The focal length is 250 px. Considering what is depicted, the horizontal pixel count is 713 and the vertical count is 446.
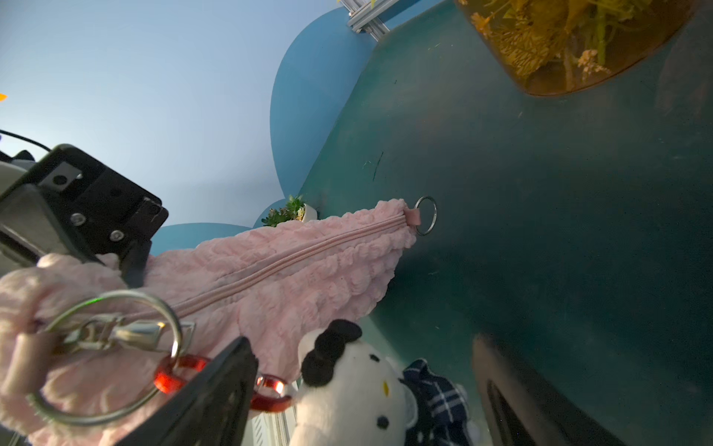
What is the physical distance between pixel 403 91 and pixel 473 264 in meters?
0.375

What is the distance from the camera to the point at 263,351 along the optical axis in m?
0.161

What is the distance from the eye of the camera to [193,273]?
0.164m

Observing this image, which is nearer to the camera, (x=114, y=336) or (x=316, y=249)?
(x=114, y=336)

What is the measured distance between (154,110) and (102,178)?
0.611 metres

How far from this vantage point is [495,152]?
0.932 ft

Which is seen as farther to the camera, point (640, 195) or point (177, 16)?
point (177, 16)

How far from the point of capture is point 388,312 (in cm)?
31.0

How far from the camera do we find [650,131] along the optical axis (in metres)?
0.187

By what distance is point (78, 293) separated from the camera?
0.112 metres

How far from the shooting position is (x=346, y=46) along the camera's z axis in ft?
2.482

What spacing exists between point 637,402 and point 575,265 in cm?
7.9

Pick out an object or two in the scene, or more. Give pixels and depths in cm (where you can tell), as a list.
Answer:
- smaller ring (426,220)
- silver clasp (123,332): 11.1 cm
- zipper (289,262): 18.7 cm
- metal ring (111,355)
- red clip (270,403)
- bag (309,278): 19.1 cm

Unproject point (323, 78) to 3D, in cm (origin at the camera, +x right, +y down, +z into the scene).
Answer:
(-10.0, -36.3, 74.9)

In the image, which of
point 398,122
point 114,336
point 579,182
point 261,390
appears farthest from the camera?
point 398,122

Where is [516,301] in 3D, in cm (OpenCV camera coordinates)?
(13.4, 7.2, 21.0)

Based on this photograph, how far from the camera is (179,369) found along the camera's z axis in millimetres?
130

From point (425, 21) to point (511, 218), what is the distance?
0.514 m
